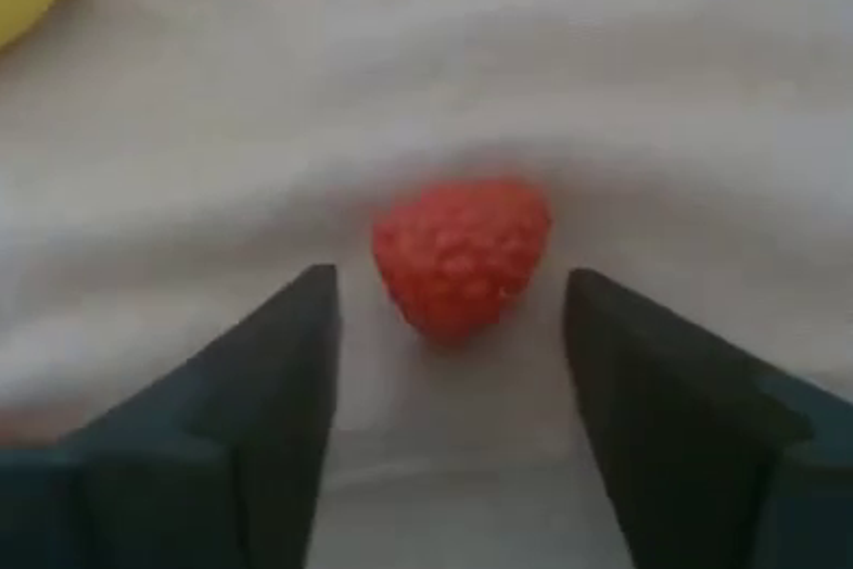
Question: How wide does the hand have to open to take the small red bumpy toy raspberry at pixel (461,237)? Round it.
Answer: 3 cm.

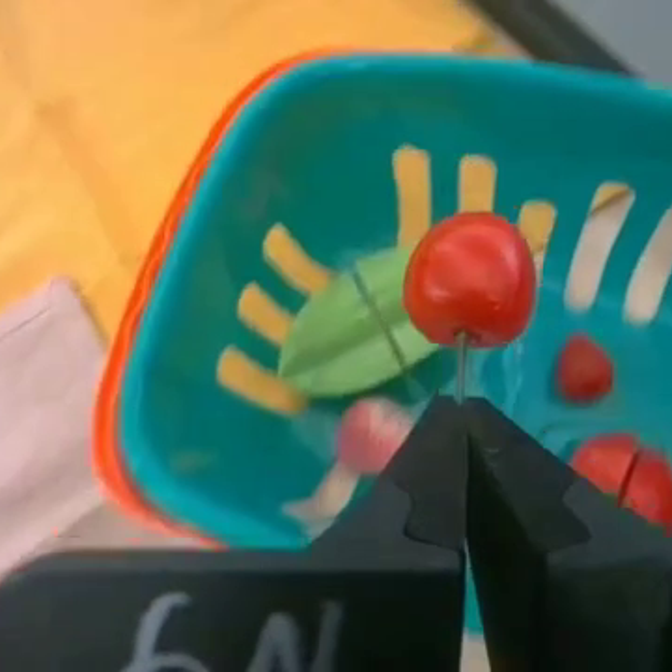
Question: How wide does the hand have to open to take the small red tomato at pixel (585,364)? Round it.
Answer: 2 cm.

